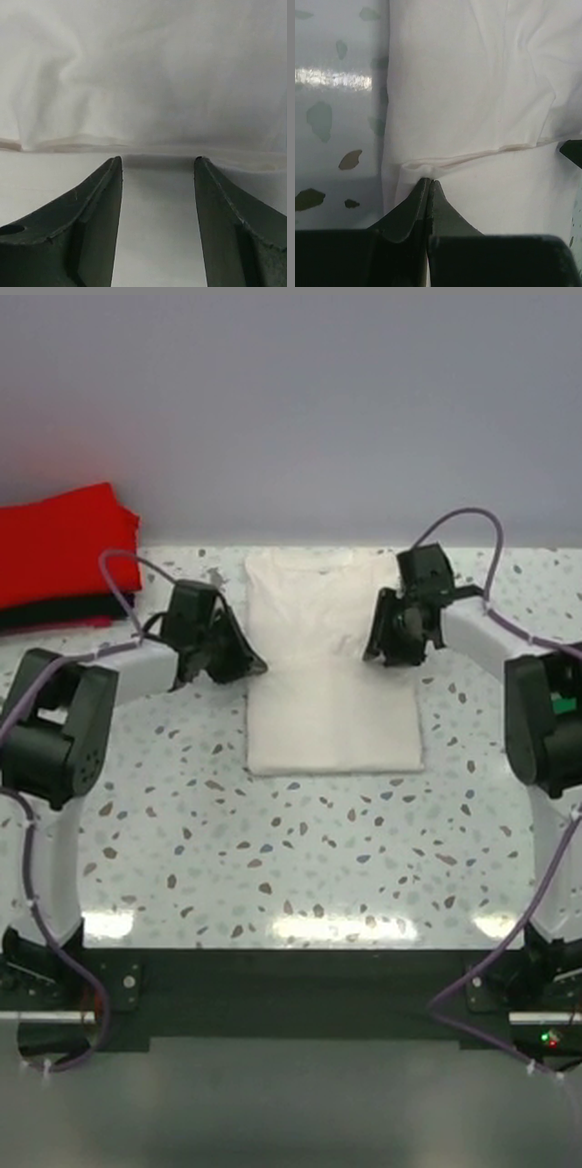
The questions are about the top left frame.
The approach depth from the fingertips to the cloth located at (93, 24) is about 44 millimetres.
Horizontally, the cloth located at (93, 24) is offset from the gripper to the left.
